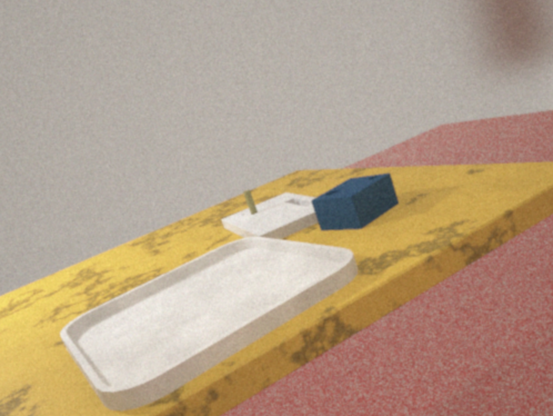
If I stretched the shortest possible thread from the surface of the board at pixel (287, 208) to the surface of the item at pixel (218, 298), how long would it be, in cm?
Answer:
0.5
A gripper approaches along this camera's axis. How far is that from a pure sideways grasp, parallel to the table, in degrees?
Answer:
12
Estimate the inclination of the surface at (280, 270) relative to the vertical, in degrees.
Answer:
90
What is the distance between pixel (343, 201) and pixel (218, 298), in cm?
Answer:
19.1
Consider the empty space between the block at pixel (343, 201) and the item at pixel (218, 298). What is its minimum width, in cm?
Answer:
6.4
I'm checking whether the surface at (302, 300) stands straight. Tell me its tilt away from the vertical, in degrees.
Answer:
0
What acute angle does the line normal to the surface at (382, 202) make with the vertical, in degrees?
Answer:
90
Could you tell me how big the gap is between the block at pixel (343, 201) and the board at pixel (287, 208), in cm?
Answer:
1.8
